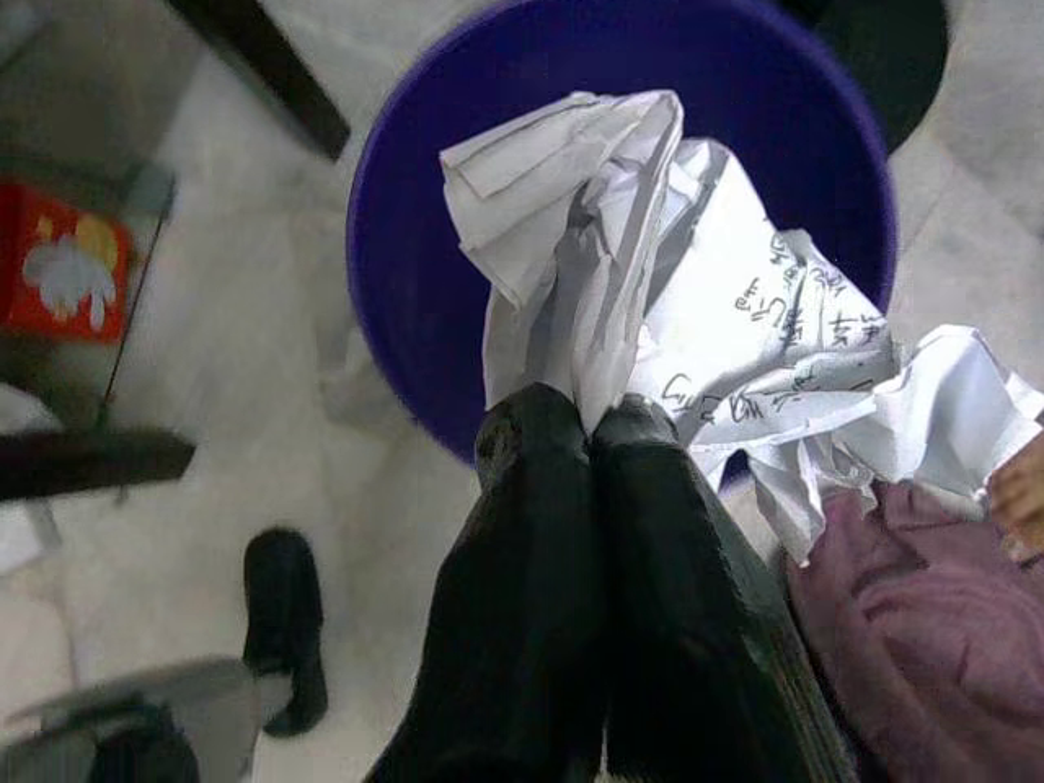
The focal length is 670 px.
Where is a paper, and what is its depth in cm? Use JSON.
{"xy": [640, 268], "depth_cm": 11.0}
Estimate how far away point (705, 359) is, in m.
0.131
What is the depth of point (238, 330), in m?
0.621
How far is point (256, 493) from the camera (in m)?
0.619
